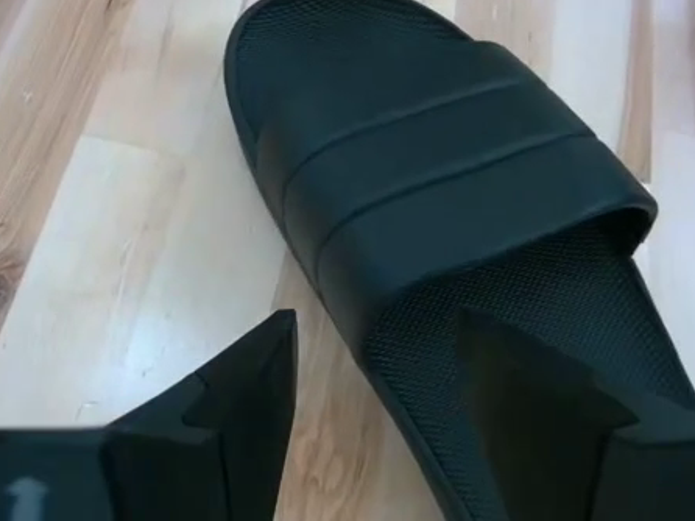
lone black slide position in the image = [457, 225]
